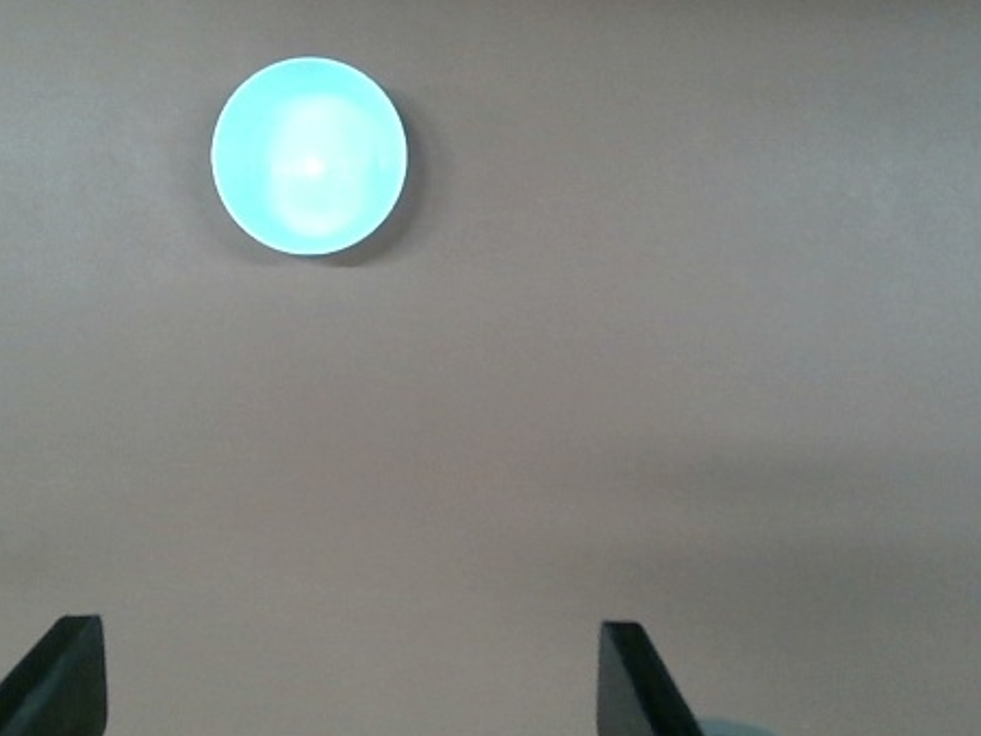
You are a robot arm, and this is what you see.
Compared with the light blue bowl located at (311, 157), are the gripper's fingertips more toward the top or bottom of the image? The gripper's fingertips are closer to the bottom edge than the light blue bowl located at (311, 157).
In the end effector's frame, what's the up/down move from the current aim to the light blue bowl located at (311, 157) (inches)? Moving 5.2 in up aligns it.
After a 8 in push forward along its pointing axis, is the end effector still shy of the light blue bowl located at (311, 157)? Yes
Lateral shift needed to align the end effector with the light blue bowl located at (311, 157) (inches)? About 2.1 in left.
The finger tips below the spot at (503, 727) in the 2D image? No.
